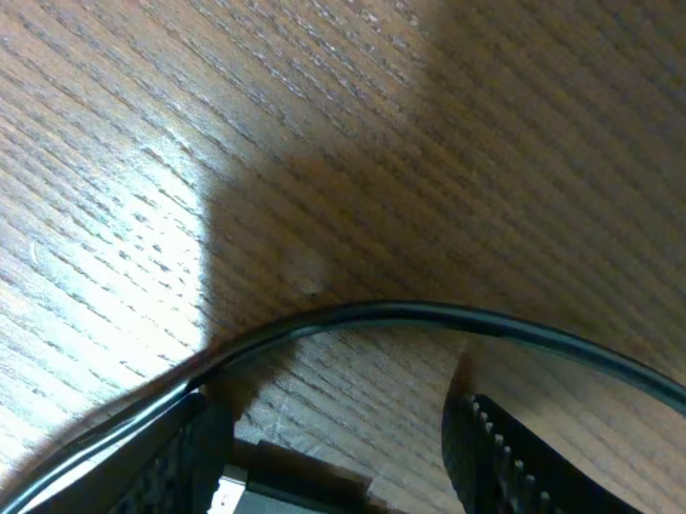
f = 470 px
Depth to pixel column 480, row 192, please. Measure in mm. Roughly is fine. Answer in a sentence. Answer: From where the picture was taken, pixel column 480, row 192 is about 83 mm away.
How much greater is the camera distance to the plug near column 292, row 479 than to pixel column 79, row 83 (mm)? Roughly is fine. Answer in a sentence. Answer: The depth of the plug near column 292, row 479 minus the depth of pixel column 79, row 83 comes out to 25 mm.
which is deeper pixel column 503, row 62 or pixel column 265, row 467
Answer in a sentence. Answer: Between pixel column 503, row 62 and pixel column 265, row 467, the more distant from the lens is pixel column 265, row 467.
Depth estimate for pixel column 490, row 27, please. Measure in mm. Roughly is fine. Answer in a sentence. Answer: Pixel column 490, row 27 has a depth from the camera of 74 mm.
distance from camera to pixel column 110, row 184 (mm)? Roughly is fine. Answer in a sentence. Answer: The estimated depth of pixel column 110, row 184 from the camera is 82 mm.
